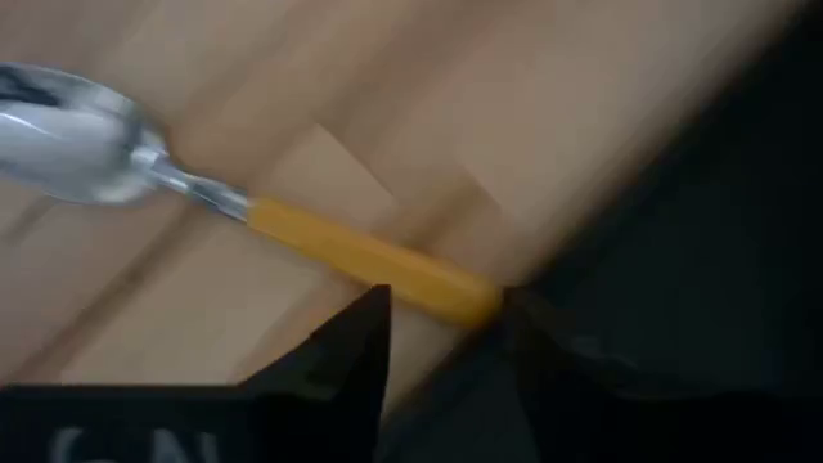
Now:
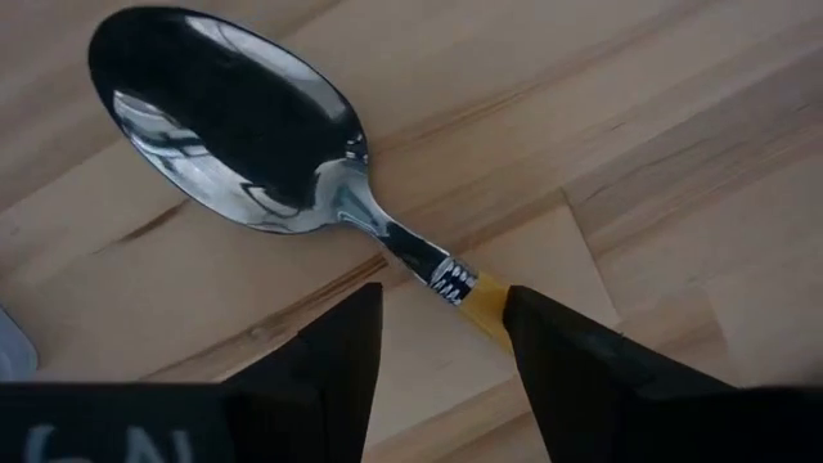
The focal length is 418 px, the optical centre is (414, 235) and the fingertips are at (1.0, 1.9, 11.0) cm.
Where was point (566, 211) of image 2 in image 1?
[319, 127]
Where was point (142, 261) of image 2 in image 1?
[29, 247]
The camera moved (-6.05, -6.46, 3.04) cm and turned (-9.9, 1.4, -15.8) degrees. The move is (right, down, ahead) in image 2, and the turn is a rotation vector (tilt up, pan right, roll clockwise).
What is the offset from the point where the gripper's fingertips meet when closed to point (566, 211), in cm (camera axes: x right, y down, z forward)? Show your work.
Match in image 1: (319, 127)
Lens distortion: small
Without the rotation = (319, 127) rotated by (9.9, -1.4, 15.8) degrees = (347, 20)
Disparity in x = 347 - 566 = -219 px
Pixels from centre = 347 - 414 = -67 px
Depth = (focal length * move right - pixels from centre * move ahead) / disparity = (418 * (-6.05) - (-67) * 3.04) / (-219) = (-2528.9 - (-203.68)) / (-219) = -2325.22 / (-219) = 10.6 cm
Right of the camera = (x - centre x) * depth / focal length = (566 - 414) * 10.6 / 418 = 3.9 cm
Down from the camera = (y - centre y) * depth / focal length = (211 - 235) * 10.6 / 418 = -0.6 cm
Offset = (right, down, depth) - fingertips = (3.9, -0.6, 10.6) - (1.0, 1.9, 11.0) = (2.9, -2.5, -0.4) cm
If I closed now, would that point be between the fingertips? no
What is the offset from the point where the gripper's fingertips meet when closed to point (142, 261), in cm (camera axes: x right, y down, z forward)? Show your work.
Match in image 1: (29, 247)
Lens distortion: small
Without the rotation = (29, 247) rotated by (9.9, -1.4, 15.8) degrees = (19, 61)
Disparity in y = 61 - 261 = -200 px
Pixels from centre = 61 - 235 = -174 px
Depth = (focal length * move down - pixels from centre * move ahead) / disparity = (418 * (-6.46) - (-174) * 3.04) / (-200) = (-2700.28 - (-528.96)) / (-200) = -2171.32 / (-200) = 10.9 cm
Right of the camera = (x - centre x) * depth / focal length = (142 - 414) * 10.9 / 418 = -7.1 cm
Down from the camera = (y - centre y) * depth / focal length = (261 - 235) * 10.9 / 418 = 0.7 cm
Offset = (right, down, depth) - fingertips = (-7.1, 0.7, 10.9) - (1.0, 1.9, 11.0) = (-8.1, -1.2, -0.1) cm
If I closed now, would that point be between the fingertips? no
